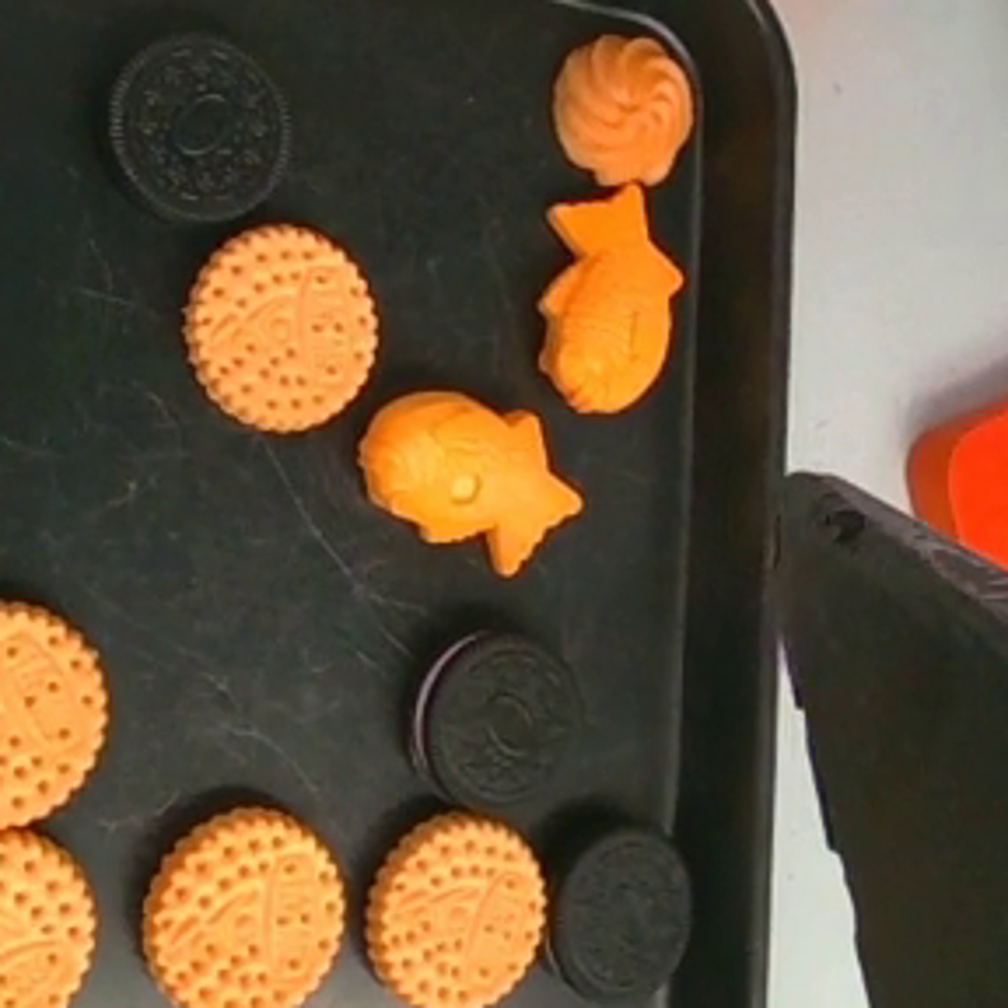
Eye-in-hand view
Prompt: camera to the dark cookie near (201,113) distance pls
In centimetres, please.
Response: about 34.9 cm

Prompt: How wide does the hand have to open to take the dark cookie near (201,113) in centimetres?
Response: about 4.2 cm

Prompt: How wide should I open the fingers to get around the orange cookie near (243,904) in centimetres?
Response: about 4.7 cm

